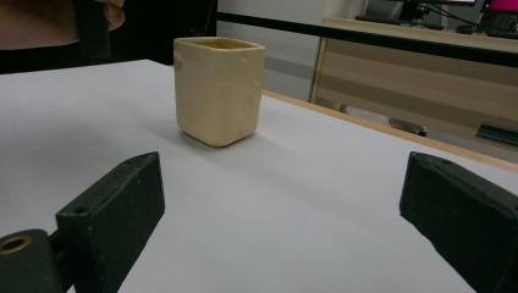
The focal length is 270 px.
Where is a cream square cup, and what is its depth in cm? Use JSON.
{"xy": [218, 62], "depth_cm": 25.3}
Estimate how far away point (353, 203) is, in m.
0.241
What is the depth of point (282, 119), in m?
0.406
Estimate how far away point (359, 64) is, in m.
1.367
